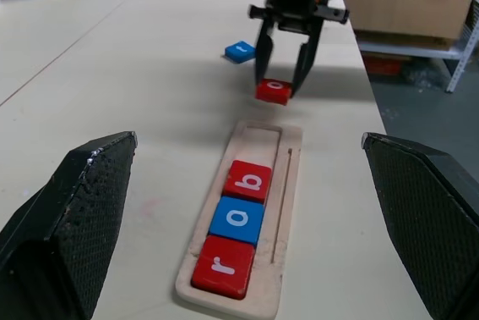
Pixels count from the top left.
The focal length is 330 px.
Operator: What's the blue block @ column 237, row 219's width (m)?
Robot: 0.033
